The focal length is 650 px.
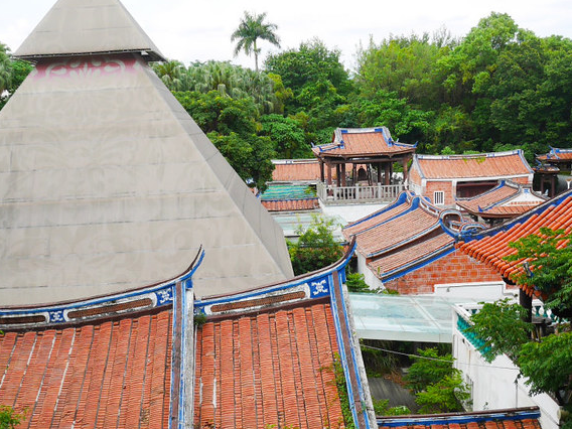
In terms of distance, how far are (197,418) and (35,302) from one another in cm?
673

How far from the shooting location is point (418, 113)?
192ft

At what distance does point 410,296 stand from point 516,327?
11478 mm

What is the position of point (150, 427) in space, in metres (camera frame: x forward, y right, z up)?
(8.18, -1.72, -2.71)

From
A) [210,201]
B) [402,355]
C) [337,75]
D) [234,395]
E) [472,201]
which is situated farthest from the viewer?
[337,75]

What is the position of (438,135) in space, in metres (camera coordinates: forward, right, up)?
(58.64, 13.51, 6.98)

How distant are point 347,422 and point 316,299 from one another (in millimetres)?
2727

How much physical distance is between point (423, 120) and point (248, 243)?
47.2 m

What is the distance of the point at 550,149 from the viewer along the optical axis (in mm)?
48606

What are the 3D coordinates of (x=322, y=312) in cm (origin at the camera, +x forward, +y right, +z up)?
(1046, 59, -158)

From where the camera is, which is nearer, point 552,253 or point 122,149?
point 552,253

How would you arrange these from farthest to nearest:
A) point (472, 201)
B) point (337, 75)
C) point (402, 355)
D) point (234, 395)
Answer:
1. point (337, 75)
2. point (472, 201)
3. point (402, 355)
4. point (234, 395)

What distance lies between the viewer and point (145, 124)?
14.8m

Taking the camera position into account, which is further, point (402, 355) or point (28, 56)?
point (402, 355)

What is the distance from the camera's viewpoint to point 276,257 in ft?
49.9

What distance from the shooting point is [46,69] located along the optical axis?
15.3m

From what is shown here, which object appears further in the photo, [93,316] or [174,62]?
[174,62]

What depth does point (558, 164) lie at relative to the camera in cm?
4738

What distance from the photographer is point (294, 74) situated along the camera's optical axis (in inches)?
2622

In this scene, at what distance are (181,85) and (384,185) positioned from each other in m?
13.9

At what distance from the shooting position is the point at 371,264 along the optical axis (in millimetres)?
24630

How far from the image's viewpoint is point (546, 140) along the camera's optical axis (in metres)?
53.5

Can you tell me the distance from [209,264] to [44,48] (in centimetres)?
637
